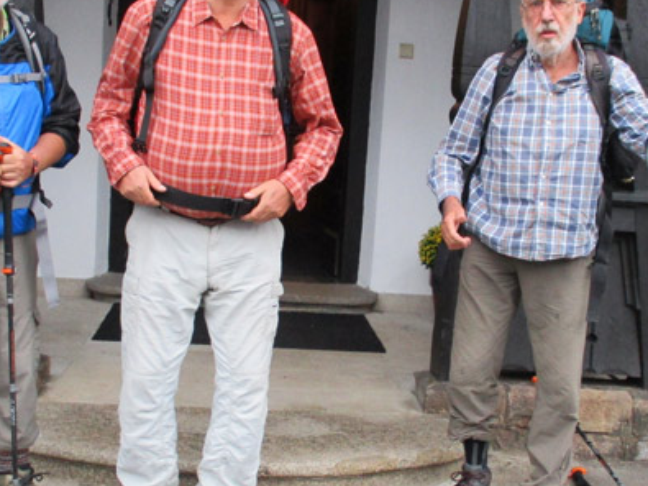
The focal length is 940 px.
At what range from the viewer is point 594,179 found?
323cm

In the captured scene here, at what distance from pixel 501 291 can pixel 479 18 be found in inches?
54.9

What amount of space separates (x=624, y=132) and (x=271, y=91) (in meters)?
1.22

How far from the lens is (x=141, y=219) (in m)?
3.01

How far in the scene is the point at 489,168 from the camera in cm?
331

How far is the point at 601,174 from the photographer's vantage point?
10.7 ft

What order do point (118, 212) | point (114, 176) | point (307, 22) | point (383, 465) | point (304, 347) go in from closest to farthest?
point (114, 176) → point (383, 465) → point (304, 347) → point (118, 212) → point (307, 22)

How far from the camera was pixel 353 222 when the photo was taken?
6415mm

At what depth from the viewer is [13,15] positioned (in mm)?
3002

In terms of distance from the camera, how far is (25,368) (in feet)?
9.89

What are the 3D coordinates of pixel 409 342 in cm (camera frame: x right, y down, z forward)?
(50, 58, 550)

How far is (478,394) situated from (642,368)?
1.32 m

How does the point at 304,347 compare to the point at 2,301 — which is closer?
the point at 2,301

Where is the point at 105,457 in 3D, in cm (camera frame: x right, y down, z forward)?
(-83, 81, 354)

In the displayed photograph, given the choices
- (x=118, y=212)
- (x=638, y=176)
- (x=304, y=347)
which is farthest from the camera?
(x=118, y=212)

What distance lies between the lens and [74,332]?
17.0 feet

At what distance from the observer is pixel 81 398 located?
164 inches

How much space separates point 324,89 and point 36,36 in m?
0.95

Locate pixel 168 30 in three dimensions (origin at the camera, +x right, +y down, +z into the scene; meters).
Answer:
(-0.49, -0.66, 2.91)

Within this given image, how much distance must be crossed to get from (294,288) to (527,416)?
7.79 ft

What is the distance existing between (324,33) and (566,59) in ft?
16.9

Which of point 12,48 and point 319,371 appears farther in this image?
point 319,371

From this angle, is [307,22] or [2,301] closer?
[2,301]
